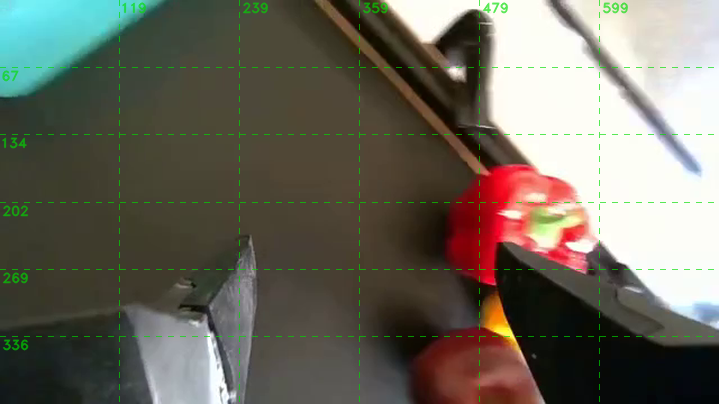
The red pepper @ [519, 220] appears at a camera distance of 19.7 centimetres.
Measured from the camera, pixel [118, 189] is 20.9 centimetres away.
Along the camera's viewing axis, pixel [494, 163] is 26.7 centimetres out.
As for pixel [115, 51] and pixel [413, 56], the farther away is pixel [413, 56].
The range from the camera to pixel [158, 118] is 21.7 centimetres.
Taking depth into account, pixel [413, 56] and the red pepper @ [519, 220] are 13.5 centimetres apart.
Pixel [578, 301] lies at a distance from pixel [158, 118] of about 23.0 centimetres.
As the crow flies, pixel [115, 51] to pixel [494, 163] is 25.5 centimetres.
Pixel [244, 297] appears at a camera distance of 8.9 centimetres.
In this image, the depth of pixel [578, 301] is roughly 7.0 centimetres.
